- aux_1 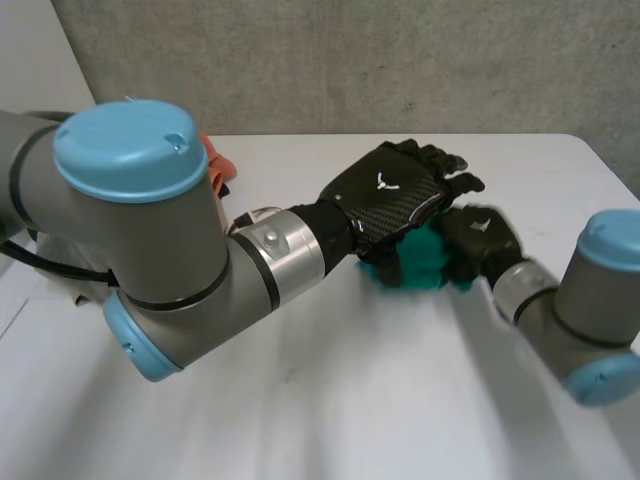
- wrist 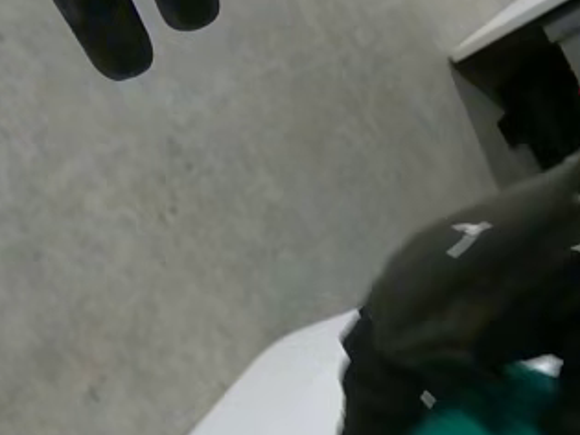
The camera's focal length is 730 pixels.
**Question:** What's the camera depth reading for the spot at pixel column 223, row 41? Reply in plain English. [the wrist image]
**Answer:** From the lens, the spot at pixel column 223, row 41 is about 110.8 cm away.

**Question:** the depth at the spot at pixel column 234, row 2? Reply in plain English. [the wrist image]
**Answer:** The spot at pixel column 234, row 2 is at a depth of 116.2 cm.

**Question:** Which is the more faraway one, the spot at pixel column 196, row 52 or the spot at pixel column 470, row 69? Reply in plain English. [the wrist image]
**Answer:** Of the spot at pixel column 196, row 52 and the spot at pixel column 470, row 69, the more remote from the camera is the spot at pixel column 470, row 69.

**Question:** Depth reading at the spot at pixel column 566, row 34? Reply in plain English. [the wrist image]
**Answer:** As far as I can tell, the spot at pixel column 566, row 34 is 153.7 cm from the camera.

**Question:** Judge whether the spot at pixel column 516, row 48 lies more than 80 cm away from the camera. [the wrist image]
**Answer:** yes

